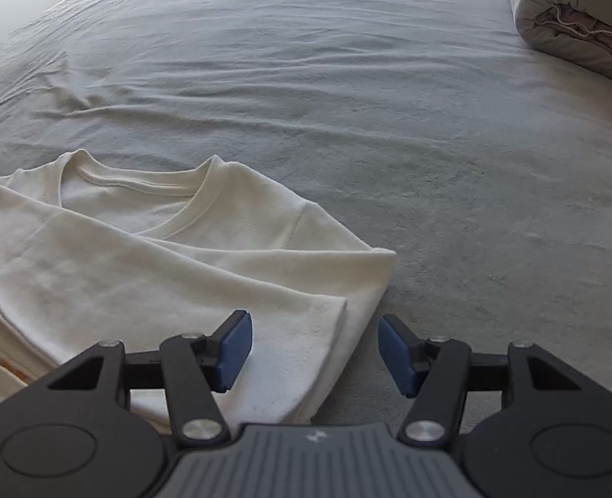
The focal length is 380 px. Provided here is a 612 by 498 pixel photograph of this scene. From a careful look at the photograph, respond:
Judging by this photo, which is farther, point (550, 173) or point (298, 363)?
point (550, 173)

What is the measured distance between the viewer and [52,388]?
0.212 ft

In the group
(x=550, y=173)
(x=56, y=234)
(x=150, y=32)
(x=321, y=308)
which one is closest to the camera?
(x=321, y=308)

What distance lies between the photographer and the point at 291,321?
7.02 inches

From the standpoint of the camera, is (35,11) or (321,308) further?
(35,11)

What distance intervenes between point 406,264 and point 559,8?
0.450m

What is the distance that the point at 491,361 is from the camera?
83mm

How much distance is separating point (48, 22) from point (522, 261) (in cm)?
120.6

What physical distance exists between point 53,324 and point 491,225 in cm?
26.9

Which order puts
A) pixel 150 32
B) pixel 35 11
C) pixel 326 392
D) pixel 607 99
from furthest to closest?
pixel 35 11 → pixel 150 32 → pixel 607 99 → pixel 326 392

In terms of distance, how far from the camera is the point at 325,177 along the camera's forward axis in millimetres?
255

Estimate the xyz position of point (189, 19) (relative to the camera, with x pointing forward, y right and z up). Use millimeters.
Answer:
(527, -196, 375)

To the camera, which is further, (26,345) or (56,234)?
(56,234)

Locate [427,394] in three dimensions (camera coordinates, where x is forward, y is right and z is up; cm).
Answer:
(6.9, 2.4, -2.9)

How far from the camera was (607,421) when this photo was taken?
4.7 cm

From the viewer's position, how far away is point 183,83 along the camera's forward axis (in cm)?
36.3

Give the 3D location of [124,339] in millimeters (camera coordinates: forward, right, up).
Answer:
(176, -93, -47)

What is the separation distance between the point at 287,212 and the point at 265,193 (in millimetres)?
21

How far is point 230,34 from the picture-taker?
451 mm

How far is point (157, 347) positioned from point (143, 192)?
13.1cm

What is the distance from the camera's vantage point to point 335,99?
1.043ft

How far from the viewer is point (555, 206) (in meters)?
0.224

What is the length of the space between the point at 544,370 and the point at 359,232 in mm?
158
